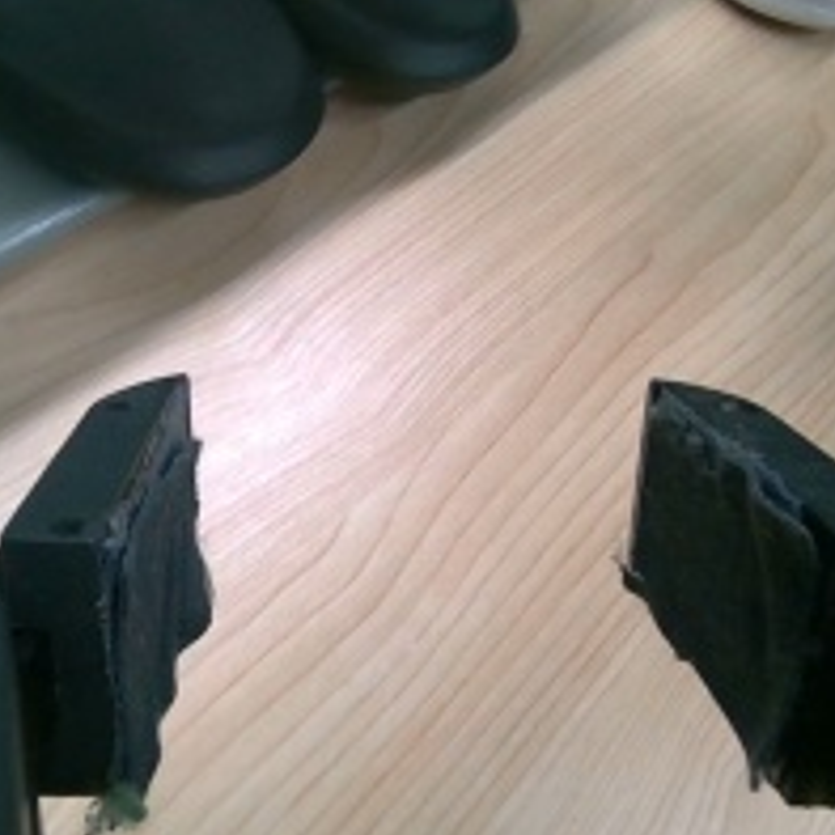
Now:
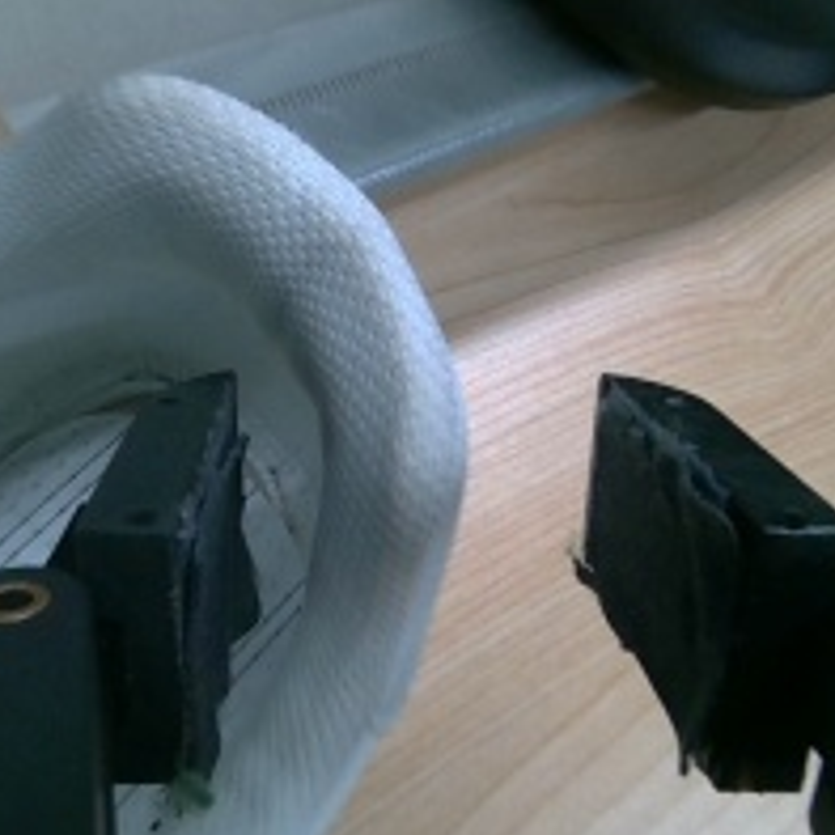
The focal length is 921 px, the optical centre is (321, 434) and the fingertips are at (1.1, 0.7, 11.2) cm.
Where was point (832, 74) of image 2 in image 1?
[279, 154]
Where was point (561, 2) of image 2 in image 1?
[25, 138]
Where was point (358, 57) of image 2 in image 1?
out of view
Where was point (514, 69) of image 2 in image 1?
out of view
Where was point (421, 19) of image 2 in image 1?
out of view
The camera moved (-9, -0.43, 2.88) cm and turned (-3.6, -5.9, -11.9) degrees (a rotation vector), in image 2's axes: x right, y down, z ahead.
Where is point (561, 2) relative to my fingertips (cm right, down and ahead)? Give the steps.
Same point in image 1: (25, 138)
Lens distortion: small
Without the rotation = (25, 138) rotated by (3.6, 5.9, 11.9) degrees = (193, 36)
Shift in x = 193 - 561 = -368 px
Pixels from centre = 193 - 321 = -128 px
Depth = (focal length · move right - pixels from centre · move ahead) / shift = (921 · (-9) - (-128) · 2.88) / (-368) = (-8289 - (-368.64)) / (-368) = -7920.36 / (-368) = 21.5 cm
Right of the camera = (x - centre x) · depth / focal length = (561 - 321) · 21.5 / 921 = 5.6 cm
Down from the camera = (y - centre y) · depth / focal length = (2 - 434) · 21.5 / 921 = -10.1 cm
From the fingertips = (right, down, depth) - fingertips = (5.6, -10.1, 21.5) - (1.1, 0.7, 11.2) = (4.5, -10.8, 10.3) cm
Between the fingers? no
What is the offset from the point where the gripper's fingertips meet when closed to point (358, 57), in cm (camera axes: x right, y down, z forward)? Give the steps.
Same point in image 1: out of view, so can't triangulate
Depth ≈ 20.6 cm
Right of the camera = (x - centre x) · depth / focal length = (358 - 321) · 20.6 / 921 = 0.8 cm
Down from the camera = (y - centre y) · depth / focal length = (57 - 434) · 20.6 / 921 = -8.4 cm
From the fingertips = (right, down, depth) - fingertips = (0.8, -8.4, 20.6) - (1.1, 0.7, 11.2) = (-0.3, -9.1, 9.4) cm
Between the fingers? no
